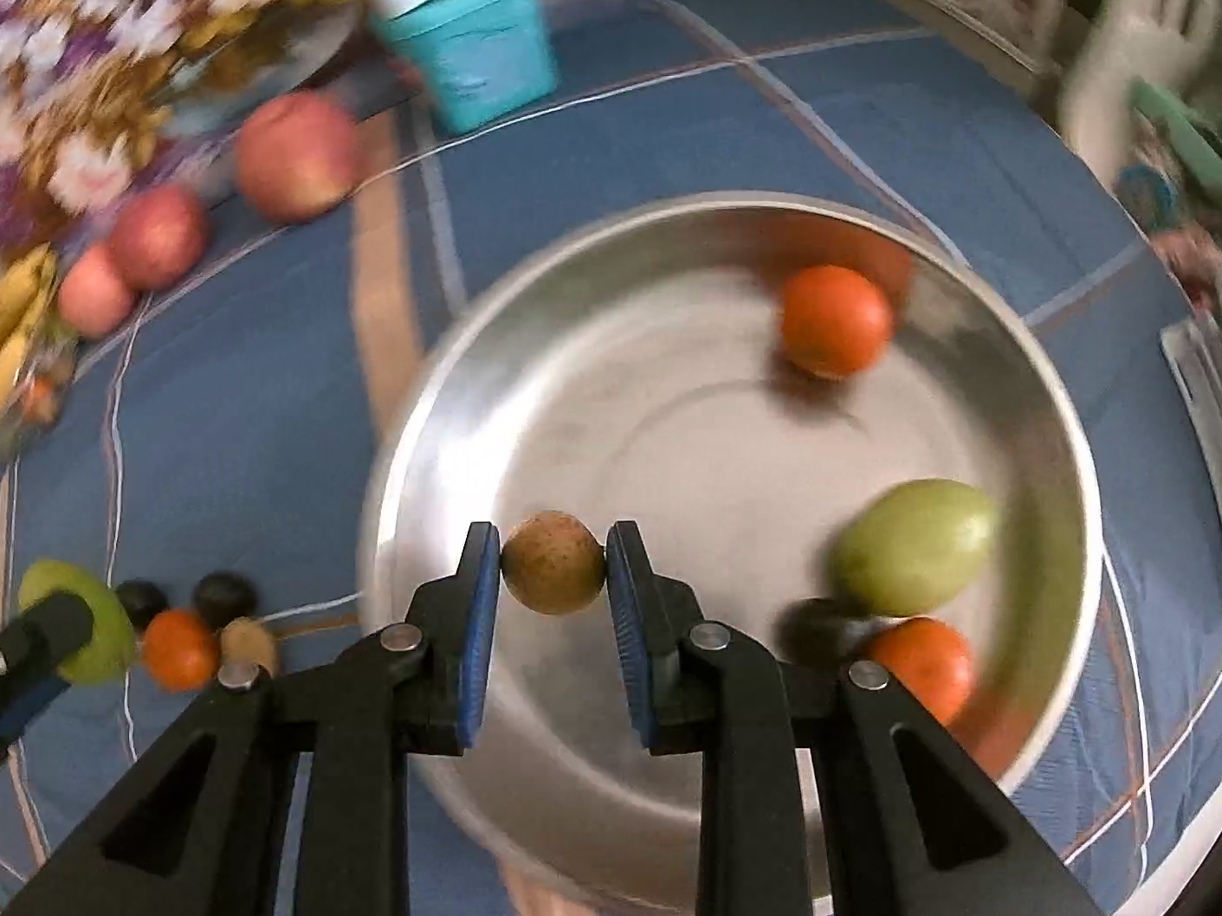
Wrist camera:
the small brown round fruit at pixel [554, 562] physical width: 23 millimetres
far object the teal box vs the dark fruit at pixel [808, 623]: the teal box
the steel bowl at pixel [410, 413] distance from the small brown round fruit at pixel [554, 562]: 74 millimetres
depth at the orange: 141 millimetres
